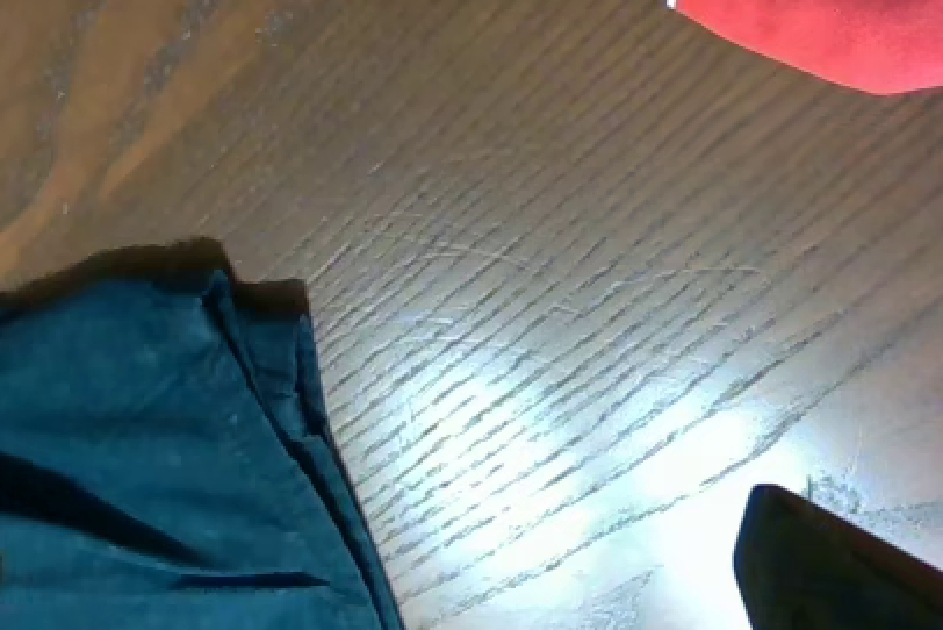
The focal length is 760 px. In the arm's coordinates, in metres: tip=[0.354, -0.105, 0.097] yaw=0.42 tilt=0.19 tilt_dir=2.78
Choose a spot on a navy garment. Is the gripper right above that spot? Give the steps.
Navy garment: at (112, 407)
Spot straight below the gripper: (418, 287)
Gap right in the image ≈ -0.090 m
Gap up in the image ≈ -0.043 m
Image right, in the arm's axes = (cos(yaw), sin(yaw)) = (cos(0.42), sin(0.42)) = (0.913, 0.408)
Image up, in the arm's axes = (-sin(yaw), cos(yaw)) = (-0.408, 0.913)
Move = gap right × image right + gap up × image up = -0.090 × (0.913, 0.408) + (-0.043) × (-0.408, 0.913) = (-0.065, -0.076) m
New position = tip + move = (0.354, -0.105) + (-0.065, -0.076) = (0.289, -0.181) m
Distance to move = √((-0.065)² + (-0.076)²) = 0.100 m
Lined up (within 0.02 m)? 0.100 ≥ 0.02, so no
